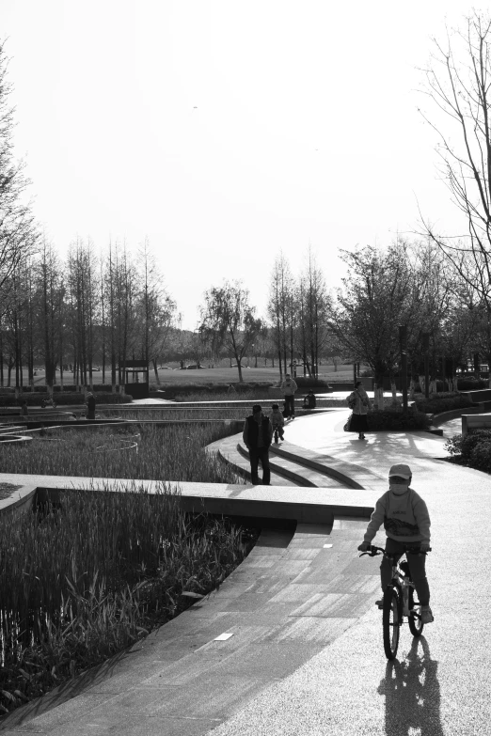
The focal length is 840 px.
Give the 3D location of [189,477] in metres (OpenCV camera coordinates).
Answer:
(-0.93, 1.82, 13.94)

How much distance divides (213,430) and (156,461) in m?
7.96

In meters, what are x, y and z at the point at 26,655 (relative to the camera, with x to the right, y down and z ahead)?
(-1.68, 2.21, 6.44)

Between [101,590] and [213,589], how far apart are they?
5.37ft

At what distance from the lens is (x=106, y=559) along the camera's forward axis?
789 centimetres

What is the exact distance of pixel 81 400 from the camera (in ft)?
147

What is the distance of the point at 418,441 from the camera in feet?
69.7

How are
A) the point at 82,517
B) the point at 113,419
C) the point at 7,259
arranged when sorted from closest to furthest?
the point at 82,517
the point at 7,259
the point at 113,419

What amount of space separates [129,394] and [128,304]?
8.27 meters

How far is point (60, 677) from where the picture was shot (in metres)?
6.11

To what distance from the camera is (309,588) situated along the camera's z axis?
25.6 ft

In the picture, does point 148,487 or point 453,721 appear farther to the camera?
point 148,487

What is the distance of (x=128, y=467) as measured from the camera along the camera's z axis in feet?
46.8

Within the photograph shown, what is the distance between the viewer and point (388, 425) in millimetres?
24594

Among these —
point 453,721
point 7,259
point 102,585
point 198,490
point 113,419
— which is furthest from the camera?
point 113,419

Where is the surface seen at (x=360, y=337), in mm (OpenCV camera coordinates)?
(4312, -1126, 31453)

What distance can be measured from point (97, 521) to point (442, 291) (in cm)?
4495

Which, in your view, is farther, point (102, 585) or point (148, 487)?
point (148, 487)

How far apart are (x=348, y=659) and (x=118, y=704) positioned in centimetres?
158

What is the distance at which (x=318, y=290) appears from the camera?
61.2 meters

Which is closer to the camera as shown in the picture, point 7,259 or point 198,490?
point 198,490

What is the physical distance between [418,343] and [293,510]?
28004mm

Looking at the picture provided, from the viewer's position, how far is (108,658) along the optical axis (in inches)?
251
